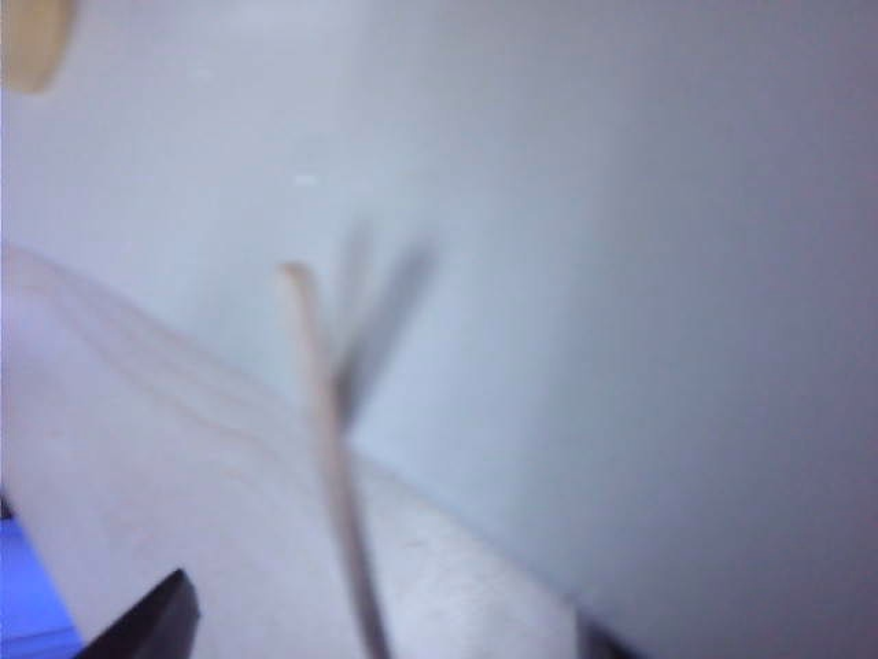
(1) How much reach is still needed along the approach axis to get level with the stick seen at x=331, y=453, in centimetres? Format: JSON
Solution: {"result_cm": 6}
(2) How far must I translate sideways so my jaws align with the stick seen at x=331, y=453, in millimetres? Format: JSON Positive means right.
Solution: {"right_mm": -23}
